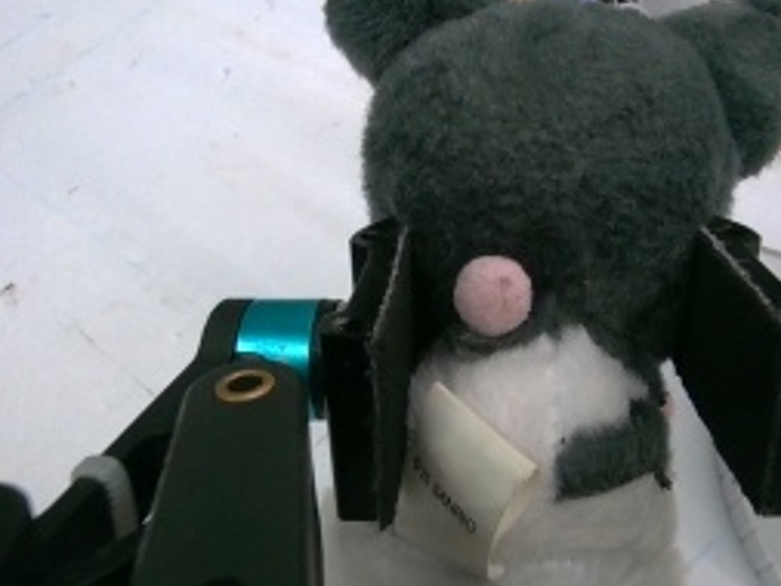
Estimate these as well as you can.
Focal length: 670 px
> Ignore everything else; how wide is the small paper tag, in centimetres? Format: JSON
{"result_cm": 1.6}
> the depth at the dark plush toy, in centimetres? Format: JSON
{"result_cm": 8.5}
